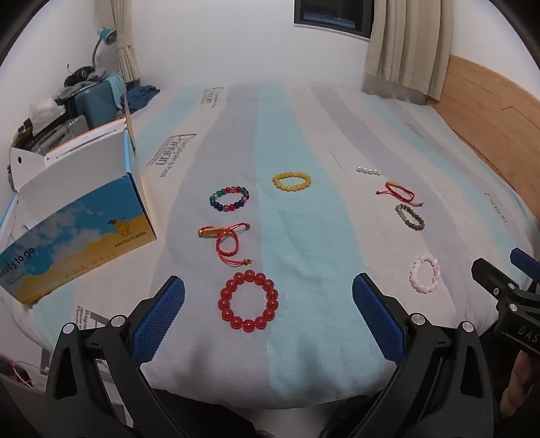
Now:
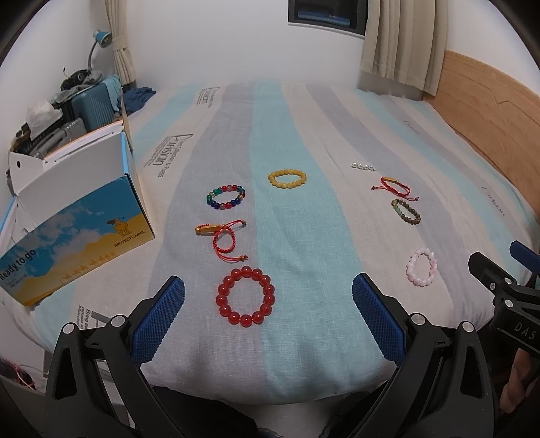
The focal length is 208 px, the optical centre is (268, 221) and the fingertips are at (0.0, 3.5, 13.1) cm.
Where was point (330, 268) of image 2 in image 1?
[336, 273]
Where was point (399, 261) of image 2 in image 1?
[404, 267]
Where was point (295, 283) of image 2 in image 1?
[300, 288]
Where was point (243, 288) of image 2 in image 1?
[246, 292]
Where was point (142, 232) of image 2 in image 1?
[143, 233]
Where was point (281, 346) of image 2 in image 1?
[284, 352]
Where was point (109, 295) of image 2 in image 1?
[109, 296]
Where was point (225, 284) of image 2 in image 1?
[228, 288]
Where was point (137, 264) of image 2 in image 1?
[138, 266]
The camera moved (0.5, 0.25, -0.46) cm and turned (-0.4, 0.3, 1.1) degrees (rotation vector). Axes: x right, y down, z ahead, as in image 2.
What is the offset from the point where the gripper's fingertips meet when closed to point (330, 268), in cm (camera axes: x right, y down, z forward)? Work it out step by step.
Same point in image 1: (336, 273)
Lens distortion: small
With the camera's turn undone = (336, 273) rotated by (0.4, -0.3, -1.1) degrees = (336, 270)
Disparity in x = 336 − 330 = 6 px, too small to triangulate
Depth by eye ≈ 26.3 cm
Right of the camera ≈ 8.3 cm
Down from the camera ≈ 6.2 cm
From the fingertips = (right, down, depth) − fingertips = (8.3, 6.2, 26.3) − (0.0, 3.5, 13.1) = (8.3, 2.7, 13.2) cm
Between the fingers? no
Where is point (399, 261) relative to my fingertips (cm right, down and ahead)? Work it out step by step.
Same point in image 1: (404, 267)
Lens distortion: too large to triangulate
Depth by eye ≈ 26.6 cm
Right of the camera ≈ 19.9 cm
Down from the camera ≈ 6.1 cm
From the fingertips = (right, down, depth) − fingertips = (19.9, 6.1, 26.6) − (0.0, 3.5, 13.1) = (19.9, 2.6, 13.5) cm
Between the fingers? no
